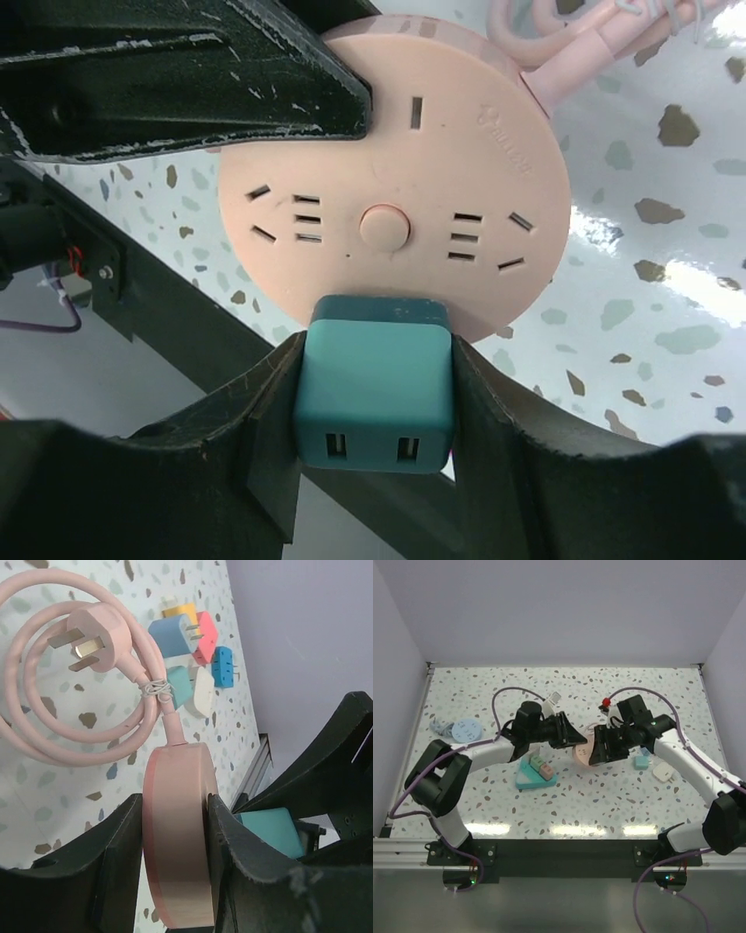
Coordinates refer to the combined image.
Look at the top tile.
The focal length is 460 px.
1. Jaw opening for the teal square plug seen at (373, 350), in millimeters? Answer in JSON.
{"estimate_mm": 39}
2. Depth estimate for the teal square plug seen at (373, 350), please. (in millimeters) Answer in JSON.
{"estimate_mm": 121}
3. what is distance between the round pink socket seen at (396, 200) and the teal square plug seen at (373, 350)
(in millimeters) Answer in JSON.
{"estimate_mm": 41}
